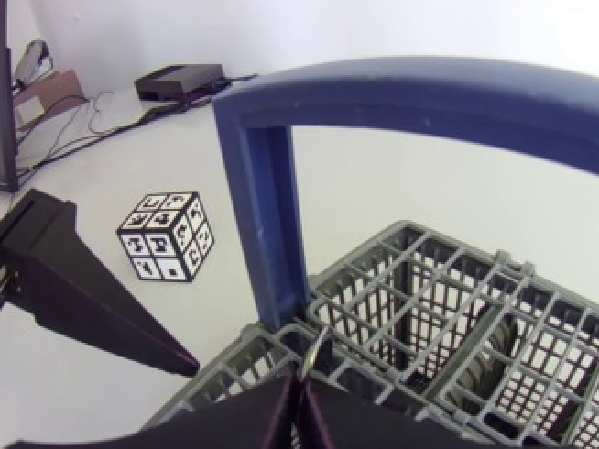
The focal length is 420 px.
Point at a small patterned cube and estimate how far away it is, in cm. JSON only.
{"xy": [167, 237], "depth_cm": 33.8}
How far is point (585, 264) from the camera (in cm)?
30.5
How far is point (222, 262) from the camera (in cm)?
38.3
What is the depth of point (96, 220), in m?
0.50
